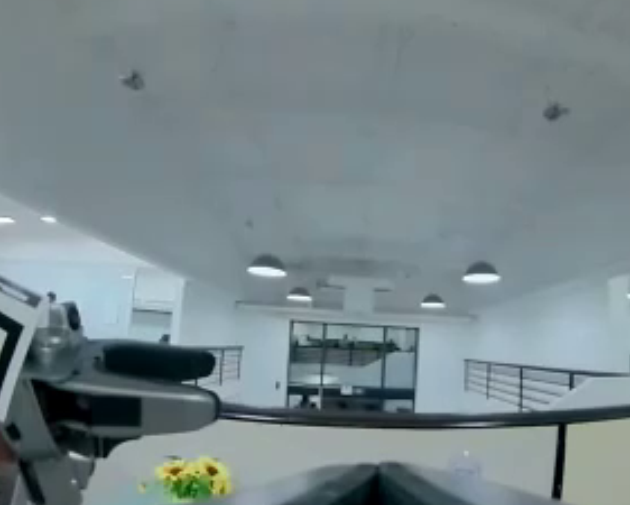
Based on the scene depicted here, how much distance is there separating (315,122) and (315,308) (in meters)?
4.623

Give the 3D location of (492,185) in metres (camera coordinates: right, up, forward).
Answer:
(2.463, 1.008, 4.344)

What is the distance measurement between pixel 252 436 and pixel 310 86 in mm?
3151

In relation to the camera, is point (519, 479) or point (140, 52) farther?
point (140, 52)

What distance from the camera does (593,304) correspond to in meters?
3.667

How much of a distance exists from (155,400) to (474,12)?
2.975 metres

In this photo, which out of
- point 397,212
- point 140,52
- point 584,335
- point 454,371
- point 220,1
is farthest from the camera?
point 454,371

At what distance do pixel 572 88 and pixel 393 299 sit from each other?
226.53 inches

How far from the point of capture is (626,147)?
273.6 cm

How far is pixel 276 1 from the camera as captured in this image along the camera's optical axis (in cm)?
234.8

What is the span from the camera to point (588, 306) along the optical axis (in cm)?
375.4

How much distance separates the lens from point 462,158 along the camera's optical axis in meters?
3.938

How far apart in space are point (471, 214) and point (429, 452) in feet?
16.335

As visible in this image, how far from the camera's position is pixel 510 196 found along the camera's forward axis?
4508mm

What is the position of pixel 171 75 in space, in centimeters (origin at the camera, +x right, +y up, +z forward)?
(-144.2, 173.7, 316.1)

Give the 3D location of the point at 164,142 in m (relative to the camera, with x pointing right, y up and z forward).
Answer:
(-1.892, 1.377, 4.152)

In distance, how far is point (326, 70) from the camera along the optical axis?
300.5cm

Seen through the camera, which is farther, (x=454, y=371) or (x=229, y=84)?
(x=454, y=371)

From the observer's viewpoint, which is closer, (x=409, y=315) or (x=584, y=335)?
(x=584, y=335)

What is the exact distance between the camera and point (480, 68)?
8.535ft

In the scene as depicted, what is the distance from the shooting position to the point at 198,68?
121.06 inches

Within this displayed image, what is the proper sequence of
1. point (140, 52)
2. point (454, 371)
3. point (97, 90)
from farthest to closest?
point (454, 371)
point (97, 90)
point (140, 52)

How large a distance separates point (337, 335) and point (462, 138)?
5.292 m
